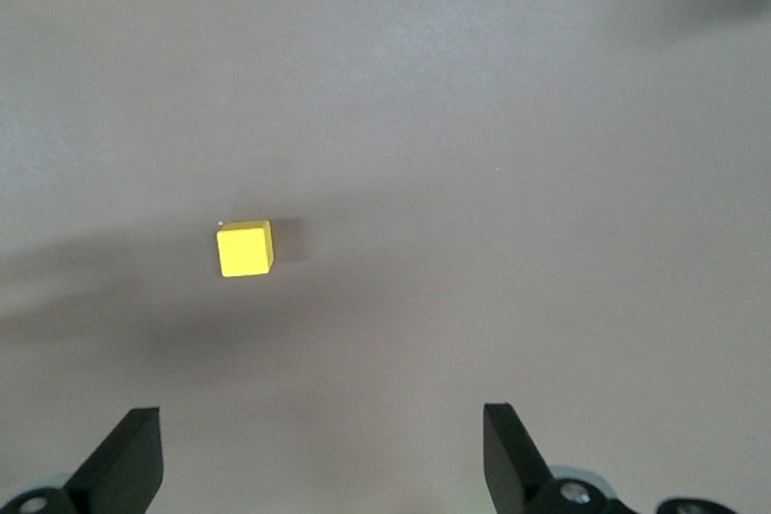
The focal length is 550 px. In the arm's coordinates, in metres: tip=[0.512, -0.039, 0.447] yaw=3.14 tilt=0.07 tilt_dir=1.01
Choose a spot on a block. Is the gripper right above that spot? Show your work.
Block: pixel (245, 249)
Where the gripper would land: (360, 198)
Offset right in the image ≈ -0.116 m
Offset up in the image ≈ -0.043 m
Image right, in the arm's axes = (cos(yaw), sin(yaw)) = (cos(3.14), sin(3.14)) = (-1.000, 0.002)
Image up, in the arm's axes = (-sin(yaw), cos(yaw)) = (-0.002, -1.000)
Move = offset right · image right + offset up · image up = -0.116 · (-1.000, 0.002) + (-0.043) · (-0.002, -1.000) = (0.116, 0.043) m
Target = tip + move = (0.512, -0.039) + (0.116, 0.043) = (0.628, 0.004) m
Distance to move = √(0.116² + 0.043²) = 0.124 m
Lined up (within 0.02 m)? 0.124 ≥ 0.02, so no
